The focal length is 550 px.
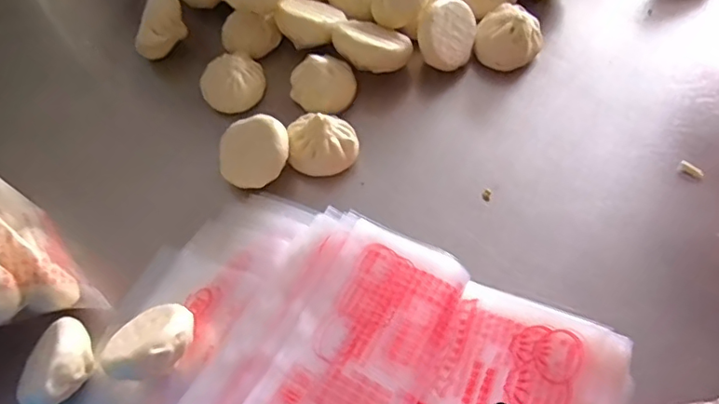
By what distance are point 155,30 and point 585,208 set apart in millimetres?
518

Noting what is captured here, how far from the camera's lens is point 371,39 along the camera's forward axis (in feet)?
1.97

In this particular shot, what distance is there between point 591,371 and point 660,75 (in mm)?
361

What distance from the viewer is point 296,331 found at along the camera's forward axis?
0.47 metres

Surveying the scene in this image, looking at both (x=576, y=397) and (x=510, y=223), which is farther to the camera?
(x=510, y=223)

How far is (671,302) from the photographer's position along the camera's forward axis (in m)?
0.51

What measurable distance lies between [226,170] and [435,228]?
0.22m

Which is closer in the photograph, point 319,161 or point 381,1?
point 319,161

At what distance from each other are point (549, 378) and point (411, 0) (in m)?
0.42

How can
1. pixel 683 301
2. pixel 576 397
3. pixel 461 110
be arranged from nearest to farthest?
pixel 576 397
pixel 683 301
pixel 461 110

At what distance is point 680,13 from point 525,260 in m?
0.40

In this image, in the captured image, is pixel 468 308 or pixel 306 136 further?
pixel 306 136

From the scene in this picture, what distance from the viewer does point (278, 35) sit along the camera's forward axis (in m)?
0.66

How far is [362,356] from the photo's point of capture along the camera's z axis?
1.470 ft

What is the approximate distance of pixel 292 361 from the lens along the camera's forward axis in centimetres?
45.5

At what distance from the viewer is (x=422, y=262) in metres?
0.49

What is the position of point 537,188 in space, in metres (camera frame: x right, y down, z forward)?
(0.183, -0.014, 0.563)

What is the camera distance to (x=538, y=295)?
502mm

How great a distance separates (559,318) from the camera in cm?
47.0

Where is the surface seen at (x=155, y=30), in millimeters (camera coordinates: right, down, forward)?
(-239, -201, 640)

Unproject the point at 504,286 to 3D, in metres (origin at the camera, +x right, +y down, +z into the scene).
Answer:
(0.135, 0.079, 0.511)

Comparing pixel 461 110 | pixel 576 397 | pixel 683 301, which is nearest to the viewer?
pixel 576 397

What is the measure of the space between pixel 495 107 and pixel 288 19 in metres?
0.26
